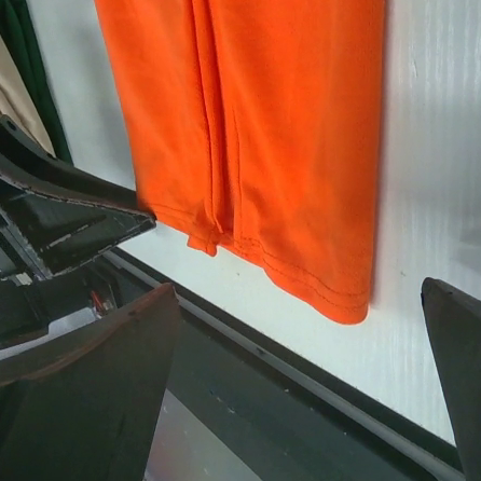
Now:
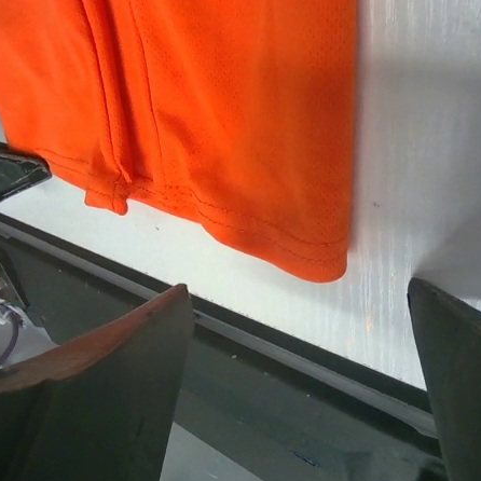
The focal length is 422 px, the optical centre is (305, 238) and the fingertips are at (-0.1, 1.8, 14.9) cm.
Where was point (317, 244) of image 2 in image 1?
[343, 294]
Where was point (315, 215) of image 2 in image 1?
[342, 271]
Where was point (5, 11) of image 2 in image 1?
[153, 105]
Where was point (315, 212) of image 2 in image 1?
[342, 270]
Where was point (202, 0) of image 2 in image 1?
[281, 107]
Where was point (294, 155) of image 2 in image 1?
[335, 228]
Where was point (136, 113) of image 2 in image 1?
[231, 183]
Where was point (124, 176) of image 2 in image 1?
[218, 227]
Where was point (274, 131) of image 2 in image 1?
[321, 207]
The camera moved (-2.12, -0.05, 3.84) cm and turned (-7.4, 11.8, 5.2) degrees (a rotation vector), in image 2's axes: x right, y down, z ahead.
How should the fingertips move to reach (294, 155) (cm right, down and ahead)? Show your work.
Same point in image 1: (335, 228)
Lens distortion: small
With the camera's turn undone = (335, 228) rotated by (7.4, -11.8, -5.2) degrees = (244, 174)
Disparity in x = 244 - 294 = -50 px
Pixels from centre = 244 - 305 = -61 px
Depth = (focal length × move right - pixels from centre × move ahead) / disparity = (422 × (-2.12) - (-61) × 3.84) / (-50) = (-894.64 - (-234.24)) / (-50) = -660.4 / (-50) = 13.2 cm
Right of the camera = (x - centre x) × depth / focal length = (294 - 305) × 13.2 / 422 = -0.3 cm
Down from the camera = (y - centre y) × depth / focal length = (155 - 238) × 13.2 / 422 = -2.6 cm
From the fingertips = (right, down, depth) - fingertips = (-0.3, -2.6, 13.2) - (-0.1, 1.8, 14.9) = (-0.2, -4.4, -1.7) cm
Between the fingers? no
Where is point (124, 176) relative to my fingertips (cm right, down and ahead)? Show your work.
Same point in image 1: (218, 227)
Lens distortion: small, but the point shifts too little to triangulate reliably
Depth ≈ 18.6 cm
Right of the camera = (x - centre x) × depth / focal length = (124 - 305) × 18.6 / 422 = -8.0 cm
Down from the camera = (y - centre y) × depth / focal length = (176 - 238) × 18.6 / 422 = -2.7 cm
From the fingertips = (right, down, depth) - fingertips = (-8.0, -2.7, 18.6) - (-0.1, 1.8, 14.9) = (-7.9, -4.5, 3.7) cm
Between the fingers? no
